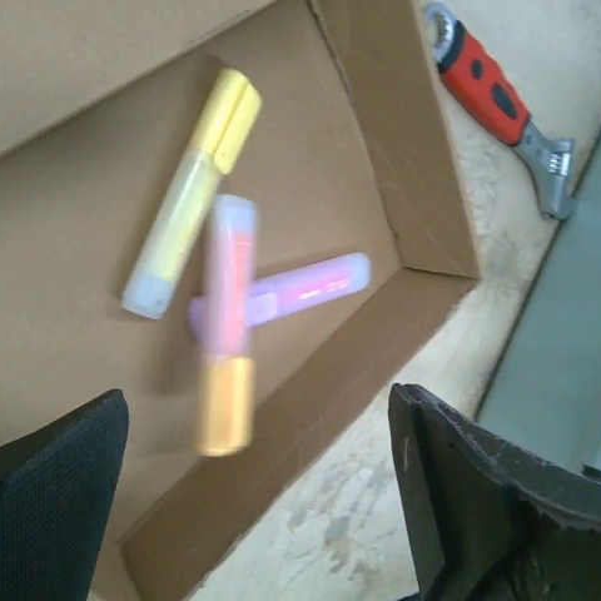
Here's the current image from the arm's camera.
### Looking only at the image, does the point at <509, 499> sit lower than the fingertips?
yes

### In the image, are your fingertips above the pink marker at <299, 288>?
no

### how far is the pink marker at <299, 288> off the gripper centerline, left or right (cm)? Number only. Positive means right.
1.1

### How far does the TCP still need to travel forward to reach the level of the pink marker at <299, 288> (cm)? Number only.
11.9

